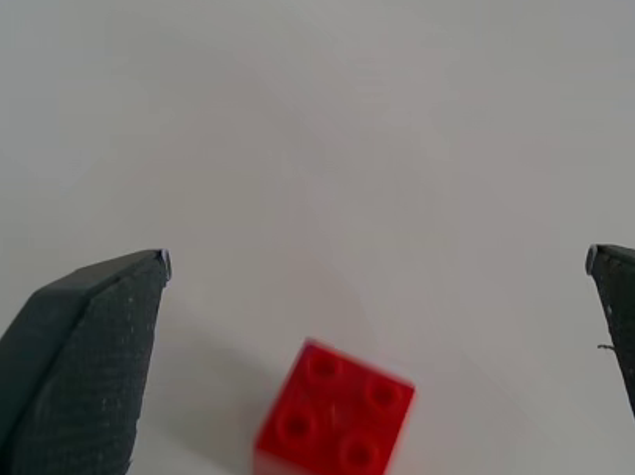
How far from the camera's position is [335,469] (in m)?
0.14

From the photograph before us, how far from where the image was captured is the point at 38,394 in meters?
0.06

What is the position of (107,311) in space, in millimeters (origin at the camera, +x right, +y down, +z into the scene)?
(-27, 10, 81)

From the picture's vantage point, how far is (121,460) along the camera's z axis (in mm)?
85

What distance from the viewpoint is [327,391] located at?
0.15 meters

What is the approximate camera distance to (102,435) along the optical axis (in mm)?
78

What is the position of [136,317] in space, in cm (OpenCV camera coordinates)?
(-2.6, 1.2, 9.2)

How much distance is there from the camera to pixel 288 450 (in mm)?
144

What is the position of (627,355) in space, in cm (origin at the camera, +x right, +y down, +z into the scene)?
(4.6, 1.8, 9.0)

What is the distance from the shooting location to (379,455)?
0.14m

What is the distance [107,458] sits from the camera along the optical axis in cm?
7.9

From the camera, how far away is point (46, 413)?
64mm
